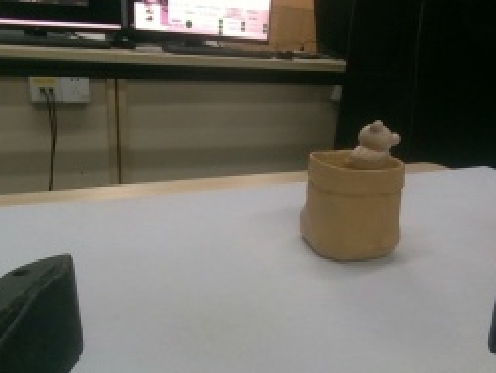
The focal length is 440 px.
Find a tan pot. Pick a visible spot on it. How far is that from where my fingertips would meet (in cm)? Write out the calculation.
Where the fingertips would meet: pixel (278, 273), depth ~ 11.4 cm
Tan pot: pixel (349, 213), depth ~ 34.0 cm
Forward = object depth - fingertip depth = 34.0 - 11.4 = 22.6 cm
Right of the fingertips ~ 7.4 cm
Down from the fingertips ~ -3.1 cm
Total distance = sqrt(forward**2 + right**2 + down**2) = sqrt(22.6**2 + 7.4**2 + (-3.1)**2) = 24.0 cm
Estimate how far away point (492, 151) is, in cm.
109.3
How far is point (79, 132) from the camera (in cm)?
141.7
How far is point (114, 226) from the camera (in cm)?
38.8
